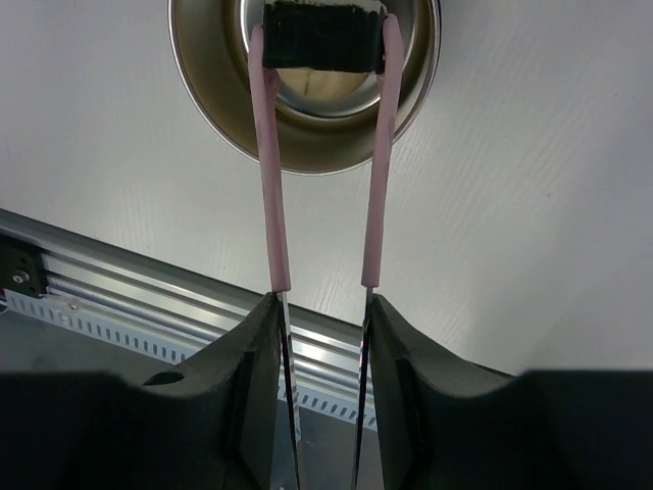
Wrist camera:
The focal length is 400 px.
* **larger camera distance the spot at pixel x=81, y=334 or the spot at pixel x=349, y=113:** The spot at pixel x=81, y=334
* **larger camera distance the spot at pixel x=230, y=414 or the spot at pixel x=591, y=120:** The spot at pixel x=591, y=120
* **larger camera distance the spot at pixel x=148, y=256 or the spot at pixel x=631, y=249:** The spot at pixel x=148, y=256
